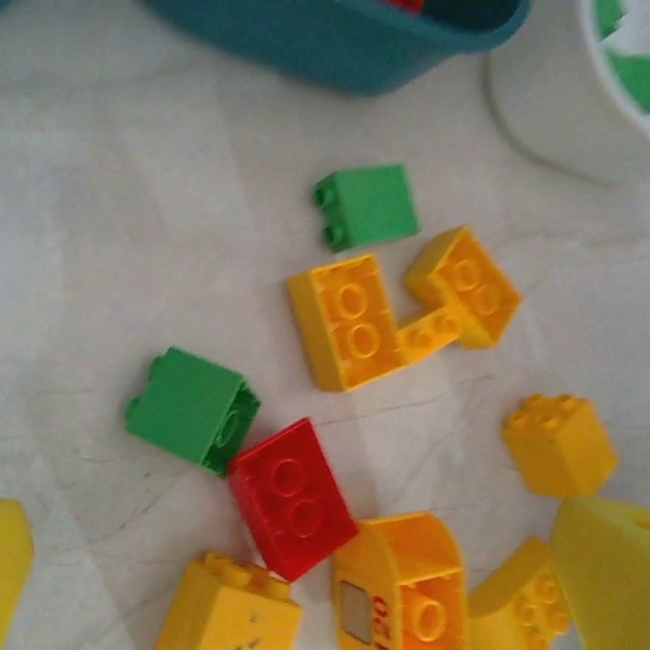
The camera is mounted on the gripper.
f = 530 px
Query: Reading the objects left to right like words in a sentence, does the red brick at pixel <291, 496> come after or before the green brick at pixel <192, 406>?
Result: after
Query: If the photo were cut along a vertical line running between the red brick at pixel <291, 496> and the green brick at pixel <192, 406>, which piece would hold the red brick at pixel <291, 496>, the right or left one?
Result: right
